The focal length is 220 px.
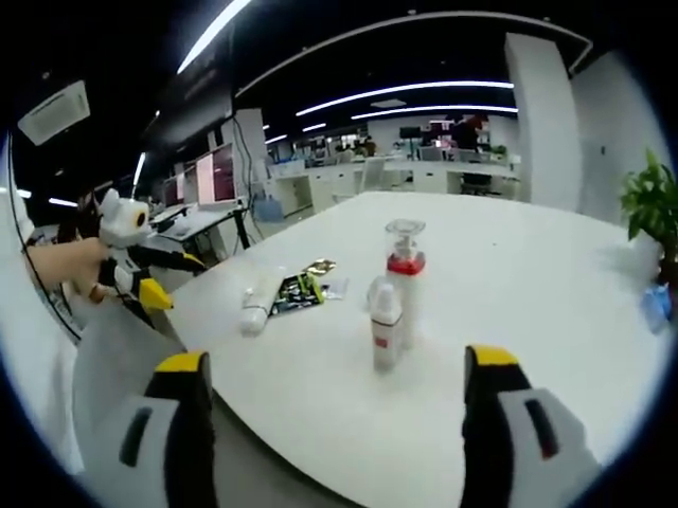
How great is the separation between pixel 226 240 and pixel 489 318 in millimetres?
2468

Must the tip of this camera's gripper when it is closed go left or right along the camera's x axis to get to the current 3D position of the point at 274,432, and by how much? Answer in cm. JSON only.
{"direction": "left", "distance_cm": 8.0}

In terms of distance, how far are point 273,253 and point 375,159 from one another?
174.1 centimetres

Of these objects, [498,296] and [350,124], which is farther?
[350,124]

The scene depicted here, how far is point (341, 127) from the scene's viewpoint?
505.8 cm

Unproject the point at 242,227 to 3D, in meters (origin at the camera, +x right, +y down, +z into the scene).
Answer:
(-0.418, -0.115, 0.913)

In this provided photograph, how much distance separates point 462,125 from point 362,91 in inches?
92.12

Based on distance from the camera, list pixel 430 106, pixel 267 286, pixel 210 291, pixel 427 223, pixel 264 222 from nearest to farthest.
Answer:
pixel 267 286, pixel 210 291, pixel 427 223, pixel 264 222, pixel 430 106

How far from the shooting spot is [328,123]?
4997 mm

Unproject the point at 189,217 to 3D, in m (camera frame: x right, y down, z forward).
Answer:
(-0.636, -0.153, 0.795)

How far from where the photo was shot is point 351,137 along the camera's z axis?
5.07 meters

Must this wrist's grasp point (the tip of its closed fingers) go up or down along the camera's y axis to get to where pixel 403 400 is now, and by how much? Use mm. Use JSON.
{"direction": "down", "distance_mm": 110}

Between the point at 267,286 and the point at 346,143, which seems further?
the point at 346,143

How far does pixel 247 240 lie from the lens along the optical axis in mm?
947

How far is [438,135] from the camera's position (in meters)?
4.08

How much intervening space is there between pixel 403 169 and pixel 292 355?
2.50 metres

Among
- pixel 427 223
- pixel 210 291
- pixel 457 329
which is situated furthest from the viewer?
pixel 427 223

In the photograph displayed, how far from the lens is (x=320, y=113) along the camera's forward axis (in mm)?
4876

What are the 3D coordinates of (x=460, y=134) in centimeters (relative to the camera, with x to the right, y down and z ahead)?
(233.2, -224.2, 330.7)

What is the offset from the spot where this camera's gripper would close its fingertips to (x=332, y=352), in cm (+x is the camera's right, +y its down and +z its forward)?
(-1.8, 8.3, 15.9)

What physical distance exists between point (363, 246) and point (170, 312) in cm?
53.4

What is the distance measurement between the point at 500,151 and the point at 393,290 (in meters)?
5.75

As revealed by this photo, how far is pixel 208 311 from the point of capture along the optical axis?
1.340 feet

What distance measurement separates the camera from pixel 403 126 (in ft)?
16.02

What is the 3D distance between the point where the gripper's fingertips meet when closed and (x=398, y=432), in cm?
14.3

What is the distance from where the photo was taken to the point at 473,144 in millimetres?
3140

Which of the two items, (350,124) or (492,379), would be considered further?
(350,124)
